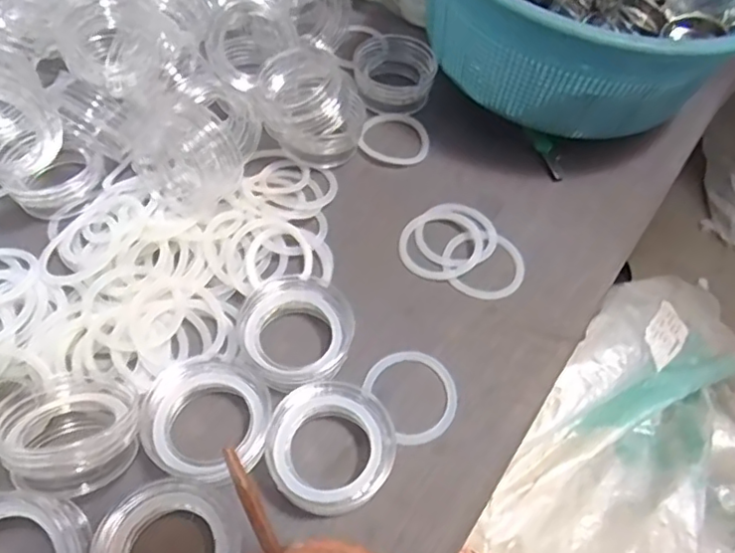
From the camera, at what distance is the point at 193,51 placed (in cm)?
44.1

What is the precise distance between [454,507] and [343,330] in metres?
0.119

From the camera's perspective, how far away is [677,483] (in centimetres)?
73.4

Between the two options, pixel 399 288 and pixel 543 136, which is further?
pixel 543 136

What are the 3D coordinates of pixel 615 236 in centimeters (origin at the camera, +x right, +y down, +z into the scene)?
(18.6, -3.0, 45.4)

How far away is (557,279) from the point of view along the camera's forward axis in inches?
16.87

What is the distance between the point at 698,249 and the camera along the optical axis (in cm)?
136.7

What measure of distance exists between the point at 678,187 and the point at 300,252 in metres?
1.202

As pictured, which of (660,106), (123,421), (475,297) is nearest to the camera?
(123,421)

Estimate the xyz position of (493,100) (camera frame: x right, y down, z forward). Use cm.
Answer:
(9.8, -13.7, 47.2)

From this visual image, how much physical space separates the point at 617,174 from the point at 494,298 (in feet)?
0.554

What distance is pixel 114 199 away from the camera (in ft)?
1.369

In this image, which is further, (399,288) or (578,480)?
(578,480)

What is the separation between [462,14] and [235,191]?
0.210 meters

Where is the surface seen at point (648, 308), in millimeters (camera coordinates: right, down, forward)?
(363, 42, 781)

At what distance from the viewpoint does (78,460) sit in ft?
1.012

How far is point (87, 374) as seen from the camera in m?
0.347

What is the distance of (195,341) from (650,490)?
0.640 metres

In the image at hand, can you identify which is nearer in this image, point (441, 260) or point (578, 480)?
point (441, 260)

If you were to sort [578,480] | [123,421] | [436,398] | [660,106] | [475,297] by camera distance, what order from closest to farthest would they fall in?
[123,421] < [436,398] < [475,297] < [660,106] < [578,480]

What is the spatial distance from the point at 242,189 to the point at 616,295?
530mm

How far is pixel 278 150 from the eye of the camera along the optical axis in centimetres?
46.6

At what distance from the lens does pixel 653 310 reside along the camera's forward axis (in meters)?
0.782
